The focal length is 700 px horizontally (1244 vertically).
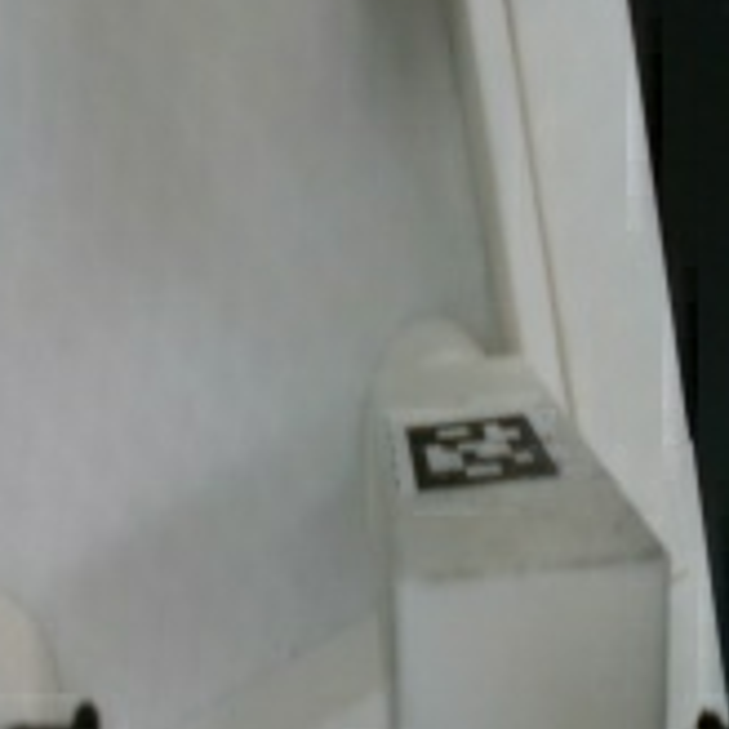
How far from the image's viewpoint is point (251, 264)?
164 mm

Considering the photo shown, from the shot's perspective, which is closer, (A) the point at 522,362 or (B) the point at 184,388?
(A) the point at 522,362

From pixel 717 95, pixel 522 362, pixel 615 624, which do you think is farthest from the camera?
pixel 717 95

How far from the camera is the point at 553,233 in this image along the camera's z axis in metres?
0.14

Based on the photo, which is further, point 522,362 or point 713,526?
point 713,526

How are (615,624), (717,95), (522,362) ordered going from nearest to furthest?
(615,624), (522,362), (717,95)

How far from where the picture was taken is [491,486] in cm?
9.8

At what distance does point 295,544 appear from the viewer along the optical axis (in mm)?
171

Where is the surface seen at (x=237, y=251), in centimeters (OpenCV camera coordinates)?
(-2.9, -1.5, 16.3)

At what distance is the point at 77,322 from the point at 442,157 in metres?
0.09

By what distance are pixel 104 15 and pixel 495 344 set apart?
98 mm

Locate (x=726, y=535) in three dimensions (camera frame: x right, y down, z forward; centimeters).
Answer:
(8.9, 2.4, 17.5)

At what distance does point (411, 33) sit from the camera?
15.9 centimetres

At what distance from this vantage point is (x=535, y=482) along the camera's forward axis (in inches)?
3.85

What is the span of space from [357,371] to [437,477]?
0.07 meters

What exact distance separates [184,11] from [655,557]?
12.0 centimetres

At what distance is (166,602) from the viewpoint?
17.2 cm

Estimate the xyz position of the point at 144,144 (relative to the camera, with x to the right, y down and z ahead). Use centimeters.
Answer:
(-5.0, -2.8, 16.0)

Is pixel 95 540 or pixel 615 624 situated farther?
pixel 95 540

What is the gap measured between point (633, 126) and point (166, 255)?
10.1 cm

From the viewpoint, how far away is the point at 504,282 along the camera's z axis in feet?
0.48

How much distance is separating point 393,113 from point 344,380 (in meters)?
0.04

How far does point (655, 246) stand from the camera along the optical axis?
140 mm
